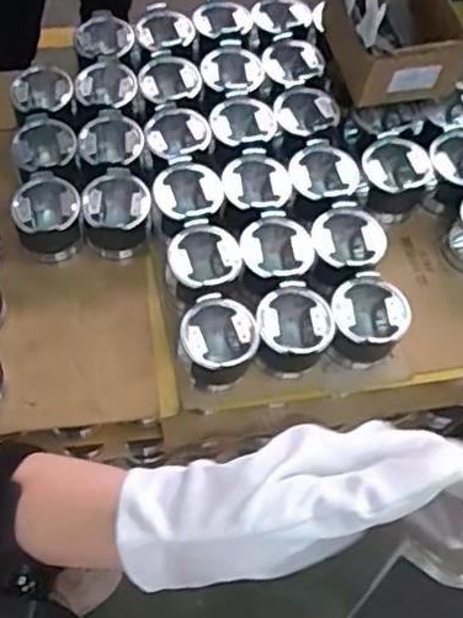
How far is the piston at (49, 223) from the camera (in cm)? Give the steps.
Edges: (46, 173), (46, 261)
Real span ≈ 13.0 cm
Apparent span = 261 − 173 = 88 px
Focal length ≈ 710 px
Distance = focal length × real span ÷ apparent span = 710 × 13.0 ÷ 88 = 104.9 cm
